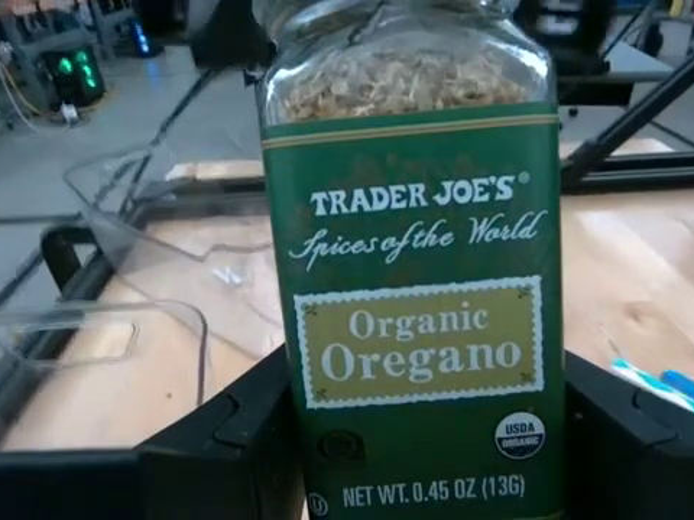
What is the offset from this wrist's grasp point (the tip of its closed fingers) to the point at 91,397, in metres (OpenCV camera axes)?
(-0.192, 0.076, 0.222)

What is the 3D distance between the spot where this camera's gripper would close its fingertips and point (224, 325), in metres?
0.301

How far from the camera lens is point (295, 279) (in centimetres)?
6.6

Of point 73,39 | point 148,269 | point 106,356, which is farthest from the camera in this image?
point 73,39

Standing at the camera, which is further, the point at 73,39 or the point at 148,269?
the point at 73,39

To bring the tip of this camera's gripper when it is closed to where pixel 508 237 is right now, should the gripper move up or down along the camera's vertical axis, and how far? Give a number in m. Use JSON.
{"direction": "up", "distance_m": 0.023}

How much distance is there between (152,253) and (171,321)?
4.55 inches

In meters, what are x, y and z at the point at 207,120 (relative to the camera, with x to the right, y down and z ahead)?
(-0.929, -0.933, 3.172)

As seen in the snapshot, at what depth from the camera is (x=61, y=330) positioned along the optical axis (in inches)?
14.86

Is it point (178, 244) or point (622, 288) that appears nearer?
point (622, 288)

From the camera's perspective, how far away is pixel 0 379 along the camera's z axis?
323 millimetres

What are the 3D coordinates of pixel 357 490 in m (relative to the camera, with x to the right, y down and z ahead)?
(0.002, 0.035, 0.070)

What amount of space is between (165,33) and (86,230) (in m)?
0.326

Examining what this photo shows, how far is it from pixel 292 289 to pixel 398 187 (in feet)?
0.068

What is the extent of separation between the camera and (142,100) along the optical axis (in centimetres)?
405.5

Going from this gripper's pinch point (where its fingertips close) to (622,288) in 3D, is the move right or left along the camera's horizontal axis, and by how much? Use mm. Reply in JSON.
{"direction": "right", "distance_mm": 226}

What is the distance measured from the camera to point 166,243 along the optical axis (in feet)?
1.644

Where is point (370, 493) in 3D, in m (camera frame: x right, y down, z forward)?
(0.004, 0.035, 0.069)

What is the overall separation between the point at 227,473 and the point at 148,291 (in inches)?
16.44

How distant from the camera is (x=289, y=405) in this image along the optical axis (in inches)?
2.93

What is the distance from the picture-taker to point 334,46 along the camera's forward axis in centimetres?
6.5

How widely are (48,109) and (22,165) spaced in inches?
40.14

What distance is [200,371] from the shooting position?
0.345 meters

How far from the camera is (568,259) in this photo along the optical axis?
17.28 inches

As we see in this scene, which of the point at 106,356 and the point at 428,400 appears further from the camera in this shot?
the point at 106,356

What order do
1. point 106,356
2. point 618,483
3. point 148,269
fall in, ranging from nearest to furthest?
point 618,483 → point 106,356 → point 148,269

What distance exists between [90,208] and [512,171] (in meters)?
0.435
